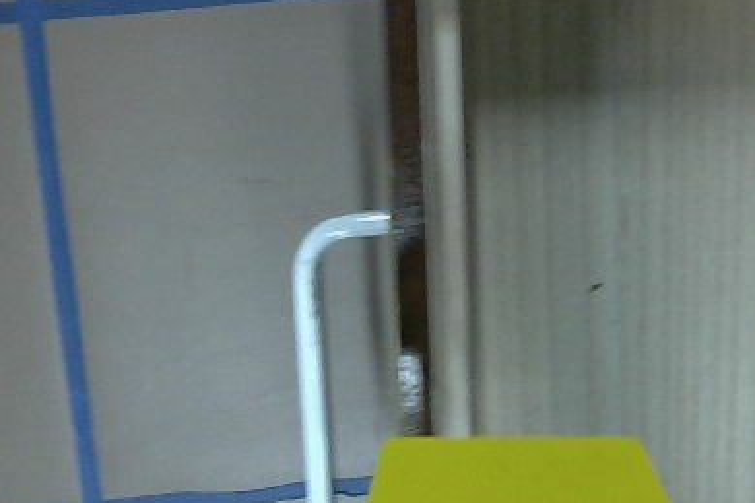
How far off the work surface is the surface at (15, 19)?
Its height is 0.00 m.
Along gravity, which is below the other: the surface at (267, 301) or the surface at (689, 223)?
It's the surface at (267, 301).
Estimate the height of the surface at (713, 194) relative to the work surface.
It's 0.12 m up.
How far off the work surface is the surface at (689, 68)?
It's 0.13 m up.
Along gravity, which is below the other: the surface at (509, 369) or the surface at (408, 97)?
It's the surface at (509, 369).
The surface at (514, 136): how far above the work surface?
Its height is 0.12 m.
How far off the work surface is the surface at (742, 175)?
It's 0.13 m up.
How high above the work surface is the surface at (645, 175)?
Its height is 0.12 m.
